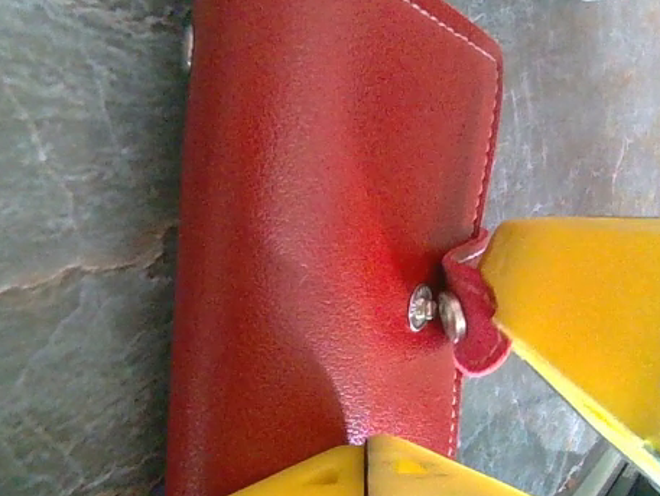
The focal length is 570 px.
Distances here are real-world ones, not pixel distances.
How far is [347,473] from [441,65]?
2.68 inches

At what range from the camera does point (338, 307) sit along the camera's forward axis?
0.087m

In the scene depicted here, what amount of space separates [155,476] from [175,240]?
0.115 feet

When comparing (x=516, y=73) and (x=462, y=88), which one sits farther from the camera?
(x=516, y=73)

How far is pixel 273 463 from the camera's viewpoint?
81 millimetres

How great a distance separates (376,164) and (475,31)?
0.120 ft

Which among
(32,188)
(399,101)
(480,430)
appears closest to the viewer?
(32,188)

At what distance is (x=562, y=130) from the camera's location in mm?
229

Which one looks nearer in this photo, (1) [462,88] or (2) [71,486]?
(2) [71,486]

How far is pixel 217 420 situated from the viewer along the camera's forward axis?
0.076 m

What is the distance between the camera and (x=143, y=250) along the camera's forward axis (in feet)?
0.270

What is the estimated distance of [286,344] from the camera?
0.080 metres

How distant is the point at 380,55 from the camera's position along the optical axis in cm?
8.6

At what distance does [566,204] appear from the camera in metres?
0.236

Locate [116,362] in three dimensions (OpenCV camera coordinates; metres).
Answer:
(-0.029, 0.016, 0.080)

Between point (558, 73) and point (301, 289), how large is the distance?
0.609 feet

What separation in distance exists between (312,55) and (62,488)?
2.55 inches

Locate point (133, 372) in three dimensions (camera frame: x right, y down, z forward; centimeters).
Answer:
(-2.8, 1.8, 8.2)

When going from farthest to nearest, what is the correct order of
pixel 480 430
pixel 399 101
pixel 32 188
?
pixel 480 430, pixel 399 101, pixel 32 188

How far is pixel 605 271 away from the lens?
0.084 metres

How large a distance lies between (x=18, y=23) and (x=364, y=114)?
0.148 feet

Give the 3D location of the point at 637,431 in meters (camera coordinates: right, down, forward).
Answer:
(0.044, 0.026, 0.077)

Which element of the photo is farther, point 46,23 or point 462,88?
point 462,88
